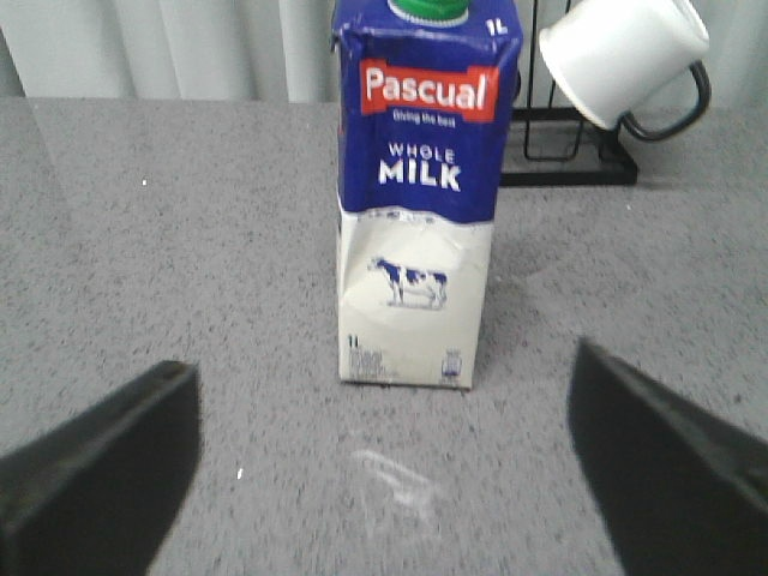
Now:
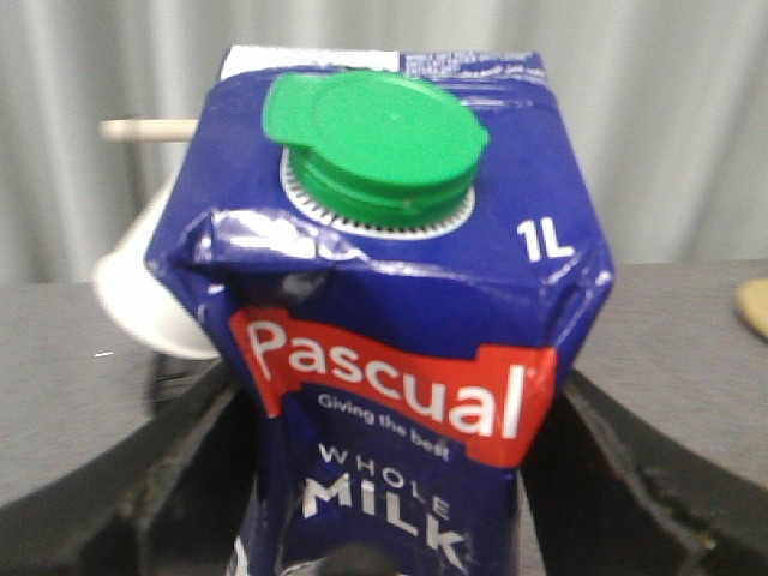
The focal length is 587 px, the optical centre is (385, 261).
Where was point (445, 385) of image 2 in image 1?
moved
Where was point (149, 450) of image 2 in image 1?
on the gripper
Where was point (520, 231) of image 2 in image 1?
moved
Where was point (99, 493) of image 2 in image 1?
on the gripper
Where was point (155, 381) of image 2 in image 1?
hidden
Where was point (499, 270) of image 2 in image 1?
moved
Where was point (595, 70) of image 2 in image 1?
out of view
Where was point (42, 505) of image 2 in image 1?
on the gripper
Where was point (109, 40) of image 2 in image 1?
out of view
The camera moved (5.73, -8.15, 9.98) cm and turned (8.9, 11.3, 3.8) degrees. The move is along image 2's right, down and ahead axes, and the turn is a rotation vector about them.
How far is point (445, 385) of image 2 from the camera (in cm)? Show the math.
Match in image 1: it moved, so can't triangulate
Estimated depth ≈ 8.0 cm
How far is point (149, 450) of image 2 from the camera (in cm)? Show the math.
Match in image 1: it moves with the camera, so can't triangulate
Estimated depth ≈ 8.0 cm
